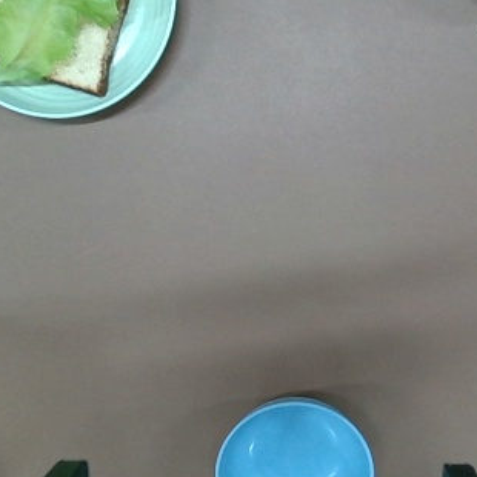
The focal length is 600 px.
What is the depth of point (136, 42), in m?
0.48
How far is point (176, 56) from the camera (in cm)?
49.0
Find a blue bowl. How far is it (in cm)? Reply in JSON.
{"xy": [296, 463], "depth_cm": 54.3}
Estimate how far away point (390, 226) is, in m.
0.52
